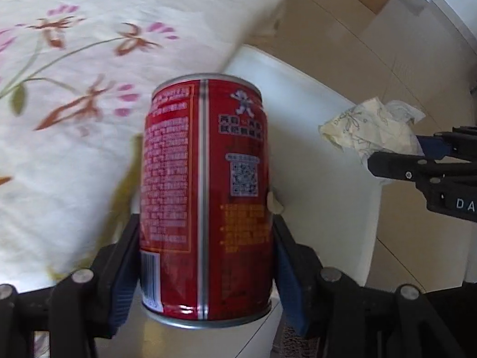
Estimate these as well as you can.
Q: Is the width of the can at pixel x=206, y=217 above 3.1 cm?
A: Yes.
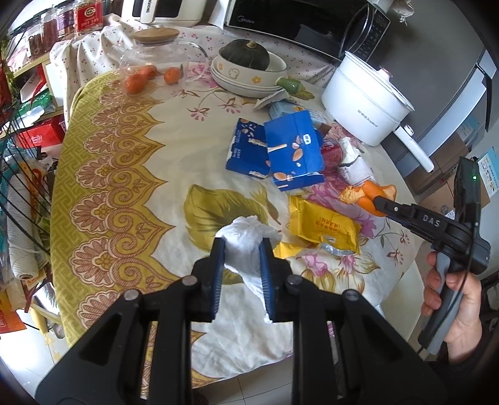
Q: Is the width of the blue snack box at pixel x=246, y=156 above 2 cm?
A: Yes.
